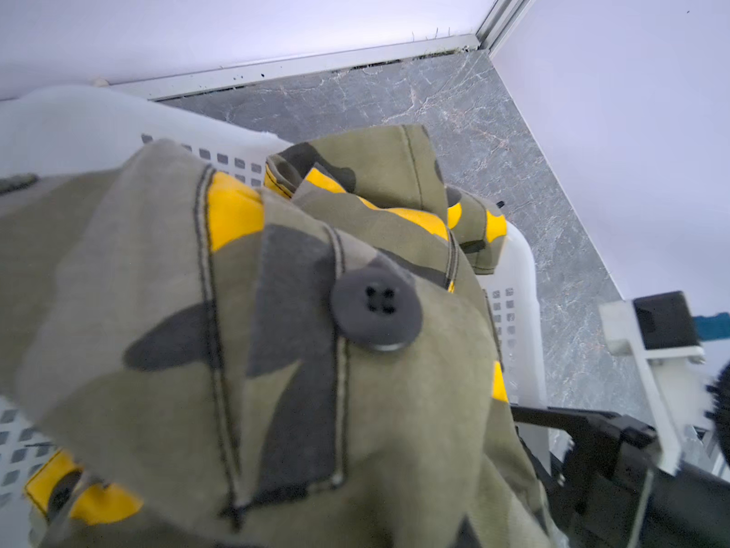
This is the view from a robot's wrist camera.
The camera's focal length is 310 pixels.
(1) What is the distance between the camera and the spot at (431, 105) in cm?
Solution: 41.2 cm.
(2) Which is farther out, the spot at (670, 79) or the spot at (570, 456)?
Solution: The spot at (670, 79).
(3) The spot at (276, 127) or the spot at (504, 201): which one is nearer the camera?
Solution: The spot at (276, 127).
